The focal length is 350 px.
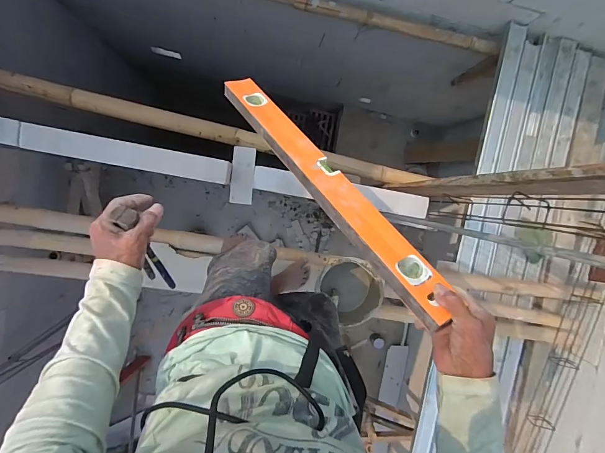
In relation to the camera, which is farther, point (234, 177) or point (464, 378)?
point (234, 177)

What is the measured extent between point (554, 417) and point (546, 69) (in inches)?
63.63

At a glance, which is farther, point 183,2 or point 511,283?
point 183,2

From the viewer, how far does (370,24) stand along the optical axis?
5.226 feet

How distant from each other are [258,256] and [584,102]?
66.96 inches

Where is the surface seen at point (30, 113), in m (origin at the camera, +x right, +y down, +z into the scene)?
(-1.181, -0.489, 1.498)

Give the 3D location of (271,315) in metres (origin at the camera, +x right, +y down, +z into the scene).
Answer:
(-0.049, 0.142, 0.552)

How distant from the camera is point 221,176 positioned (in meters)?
1.135

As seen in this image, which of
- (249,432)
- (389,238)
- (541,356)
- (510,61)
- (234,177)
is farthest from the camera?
(541,356)

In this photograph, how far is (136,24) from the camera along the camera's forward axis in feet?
6.809

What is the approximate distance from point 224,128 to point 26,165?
131.1cm

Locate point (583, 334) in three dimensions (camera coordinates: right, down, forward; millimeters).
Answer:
(1299, 501, 1596)

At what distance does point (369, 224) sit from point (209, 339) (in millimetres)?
274

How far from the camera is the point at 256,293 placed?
2.160 feet

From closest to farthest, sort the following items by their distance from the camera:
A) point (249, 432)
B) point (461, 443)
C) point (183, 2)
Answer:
point (249, 432), point (461, 443), point (183, 2)

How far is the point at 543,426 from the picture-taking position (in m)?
1.628

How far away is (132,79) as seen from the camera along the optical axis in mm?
2394

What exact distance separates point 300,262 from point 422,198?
506mm

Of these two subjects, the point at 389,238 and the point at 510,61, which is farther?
the point at 510,61

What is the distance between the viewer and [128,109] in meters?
1.437

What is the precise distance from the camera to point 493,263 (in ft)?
5.210

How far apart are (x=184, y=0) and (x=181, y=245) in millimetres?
1557

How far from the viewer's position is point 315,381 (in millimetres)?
450
